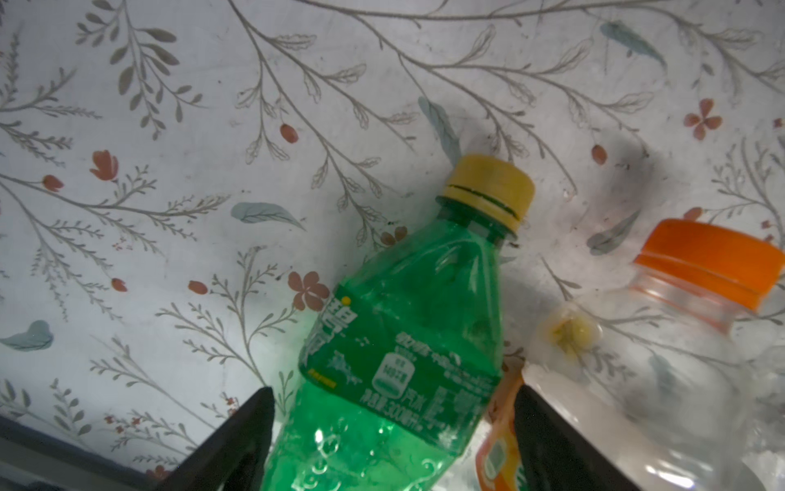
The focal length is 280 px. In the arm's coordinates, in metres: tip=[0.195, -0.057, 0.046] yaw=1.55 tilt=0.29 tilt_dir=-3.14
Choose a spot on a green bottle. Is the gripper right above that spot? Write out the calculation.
Green bottle: pixel (395, 340)
Going straight down, the gripper lands at: (390, 405)
Error right in the picture ≈ 0.003 m
Error up in the picture ≈ 0.021 m
Picture right, in the arm's axes = (cos(yaw), sin(yaw)) = (cos(1.55), sin(1.55)) = (0.021, 1.000)
Picture up, in the arm's axes = (-sin(yaw), cos(yaw)) = (-1.000, 0.021)
Move = error right × picture right + error up × picture up = 0.003 × (0.021, 1.000) + 0.021 × (-1.000, 0.021) = (-0.021, 0.003) m
New position = tip + move = (0.195, -0.057) + (-0.021, 0.003) = (0.174, -0.054) m
Length of the move = √((-0.021)² + 0.003²) = 0.021 m
Lined up (within 0.02 m)? 0.021 ≥ 0.02, so no
